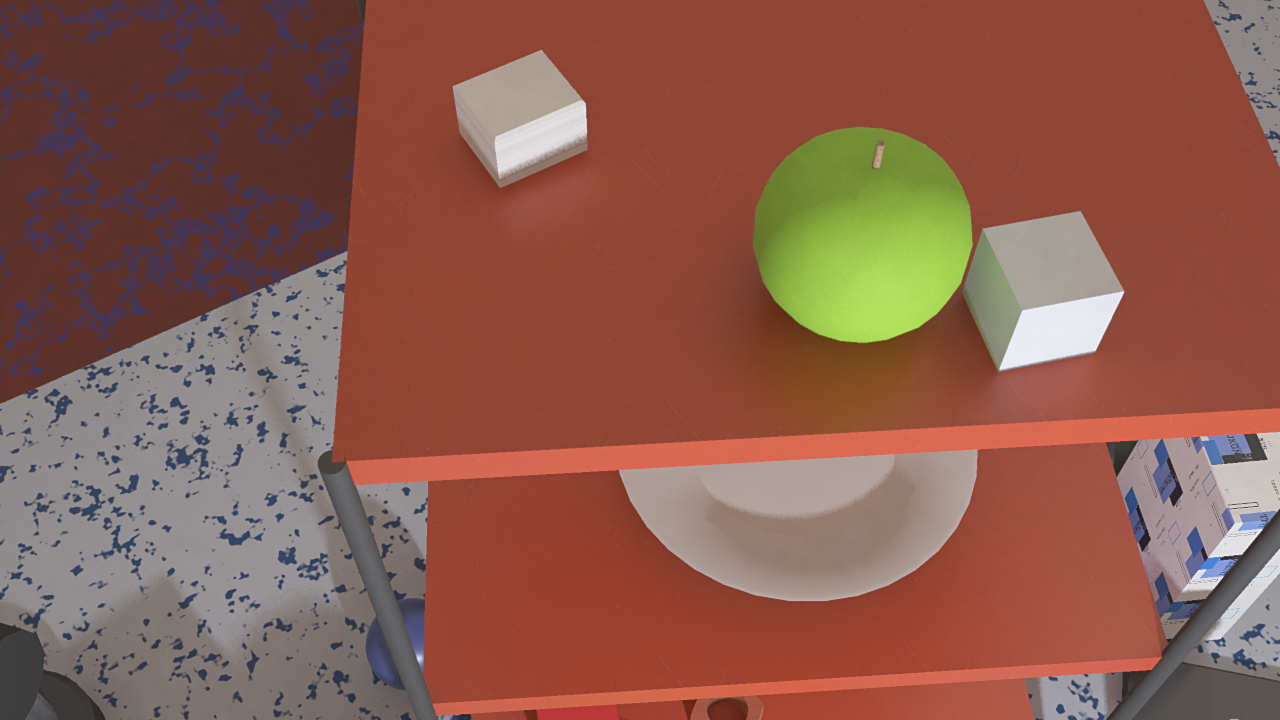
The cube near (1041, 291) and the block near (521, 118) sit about 188 millimeters from each other.
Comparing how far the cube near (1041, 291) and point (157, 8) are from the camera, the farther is point (157, 8).
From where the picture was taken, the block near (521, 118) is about 475 millimeters away.
